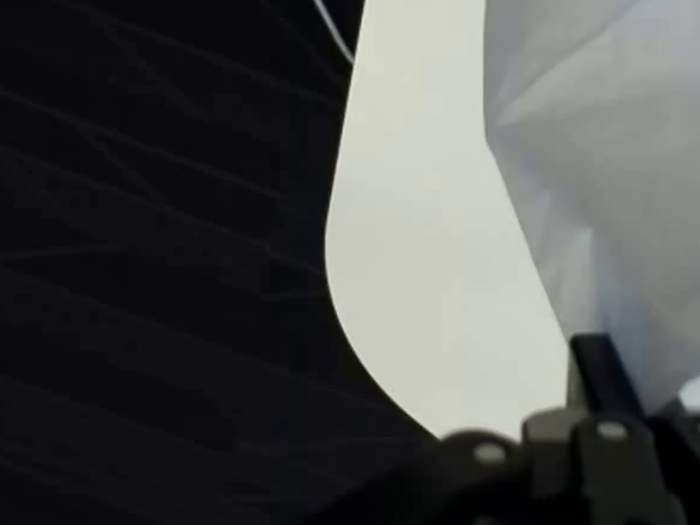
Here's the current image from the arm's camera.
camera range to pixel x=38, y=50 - 1.3 m
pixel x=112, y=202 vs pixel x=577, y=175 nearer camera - pixel x=577, y=175
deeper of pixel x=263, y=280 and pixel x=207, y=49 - pixel x=263, y=280
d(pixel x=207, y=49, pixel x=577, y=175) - 1.1 m
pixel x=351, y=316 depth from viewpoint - 0.5 m
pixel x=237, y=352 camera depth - 1.6 m
